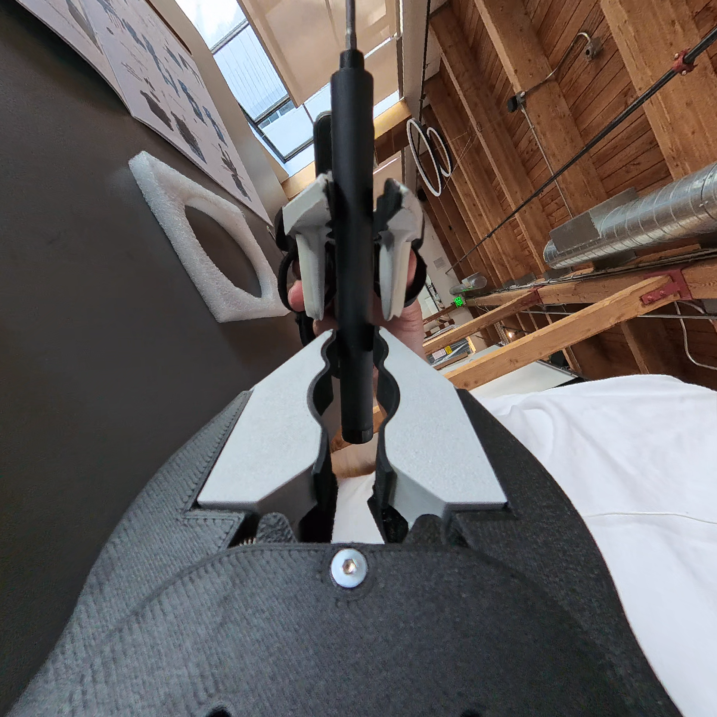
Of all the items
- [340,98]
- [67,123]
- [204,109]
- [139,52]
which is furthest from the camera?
[204,109]

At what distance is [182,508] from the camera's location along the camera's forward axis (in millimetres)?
63

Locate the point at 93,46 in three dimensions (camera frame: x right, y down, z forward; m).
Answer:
(-0.180, -0.212, 0.204)

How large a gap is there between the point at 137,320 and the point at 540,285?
5.078m

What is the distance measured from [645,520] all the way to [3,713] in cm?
26.4

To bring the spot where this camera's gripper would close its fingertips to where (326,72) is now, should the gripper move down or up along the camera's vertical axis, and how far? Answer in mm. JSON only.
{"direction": "up", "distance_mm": 3947}

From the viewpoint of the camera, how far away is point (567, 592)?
0.050 metres

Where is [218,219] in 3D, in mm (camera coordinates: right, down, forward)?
(-125, -124, 269)

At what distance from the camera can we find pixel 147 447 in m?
0.122

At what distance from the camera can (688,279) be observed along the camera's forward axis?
6.607 feet

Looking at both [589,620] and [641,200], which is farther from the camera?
[641,200]

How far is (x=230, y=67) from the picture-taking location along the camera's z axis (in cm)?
375.1

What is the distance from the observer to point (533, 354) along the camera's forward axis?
91.62 inches

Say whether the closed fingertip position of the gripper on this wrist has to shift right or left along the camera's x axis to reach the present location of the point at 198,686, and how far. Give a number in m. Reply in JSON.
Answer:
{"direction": "left", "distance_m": 0.020}

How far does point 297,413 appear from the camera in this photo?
0.284 feet

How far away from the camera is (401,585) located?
1.89 inches

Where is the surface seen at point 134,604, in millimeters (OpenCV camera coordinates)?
(-37, 40, 49)

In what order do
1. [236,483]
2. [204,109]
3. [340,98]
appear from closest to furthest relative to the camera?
[236,483] < [340,98] < [204,109]

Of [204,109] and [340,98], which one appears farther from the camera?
[204,109]

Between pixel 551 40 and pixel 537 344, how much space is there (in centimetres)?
293.5

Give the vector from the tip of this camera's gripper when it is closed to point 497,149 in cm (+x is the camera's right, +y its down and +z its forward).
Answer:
(194.4, -290.2, 403.9)

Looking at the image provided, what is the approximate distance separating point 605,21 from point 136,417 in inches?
153.28

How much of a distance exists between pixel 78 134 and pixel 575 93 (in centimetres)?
418.8

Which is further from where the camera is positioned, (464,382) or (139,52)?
(464,382)

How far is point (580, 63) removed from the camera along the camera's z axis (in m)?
2.637

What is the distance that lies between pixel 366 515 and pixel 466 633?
0.229 metres

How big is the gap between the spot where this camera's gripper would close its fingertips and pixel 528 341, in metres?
2.542
